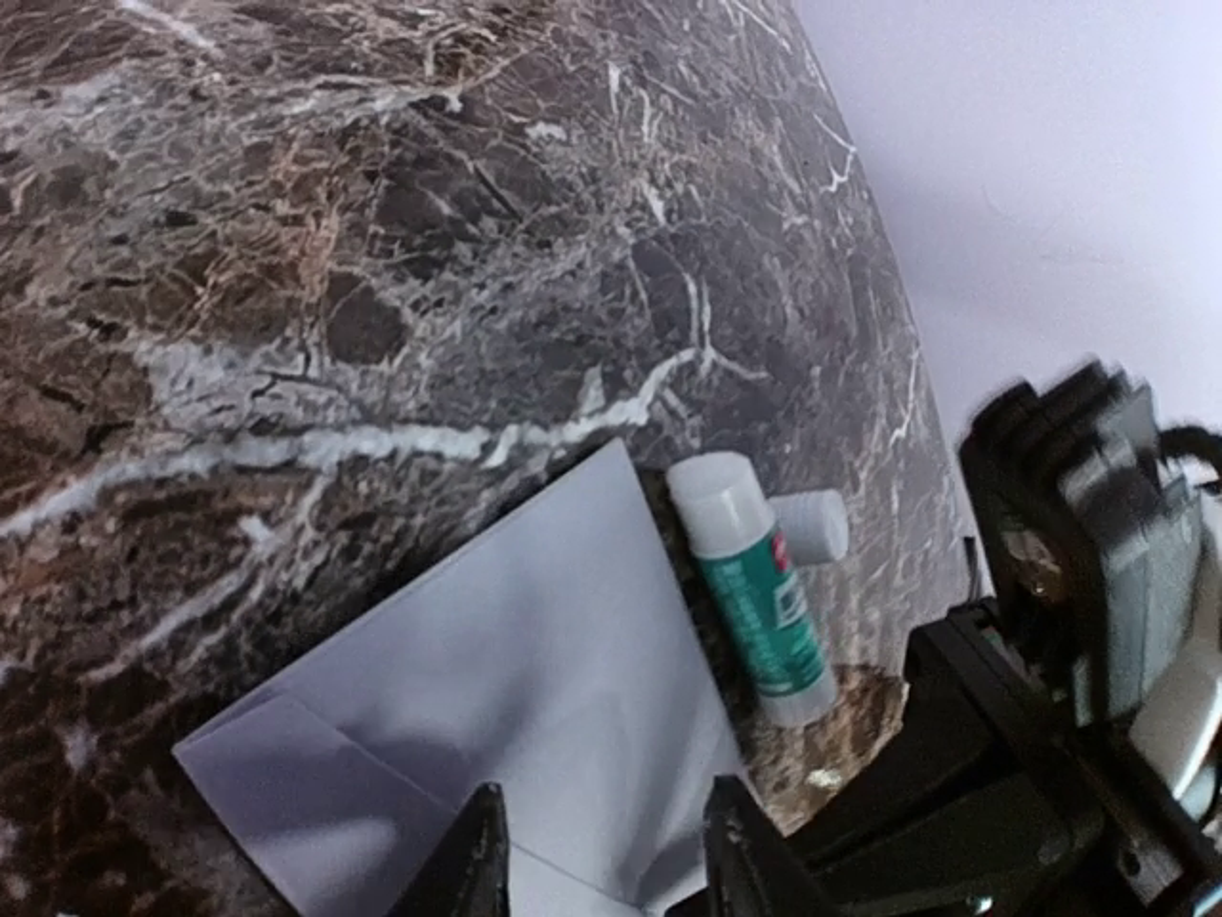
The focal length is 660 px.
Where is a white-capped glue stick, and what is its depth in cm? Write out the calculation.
Pixel: (760, 606)
Edge pixels: (716, 602), (797, 572)
Apparent span = √((797 - 716)² + (602 - 572)²) = 86 px
Real span ≈ 2.2 cm
Distance from the camera = focal length · real span / apparent span = 660 · 2.2 / 86 = 16.9 cm
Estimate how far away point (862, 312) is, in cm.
36.0
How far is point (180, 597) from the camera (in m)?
0.074
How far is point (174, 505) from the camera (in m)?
0.075
